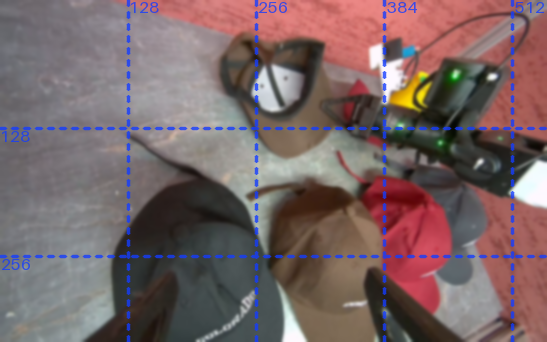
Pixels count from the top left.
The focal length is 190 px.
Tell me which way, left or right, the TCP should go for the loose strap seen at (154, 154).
left
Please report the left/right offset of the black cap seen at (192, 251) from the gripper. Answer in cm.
7.7 left
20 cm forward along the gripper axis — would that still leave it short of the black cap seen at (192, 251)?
nope
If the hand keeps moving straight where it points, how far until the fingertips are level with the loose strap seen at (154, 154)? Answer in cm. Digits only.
22.3
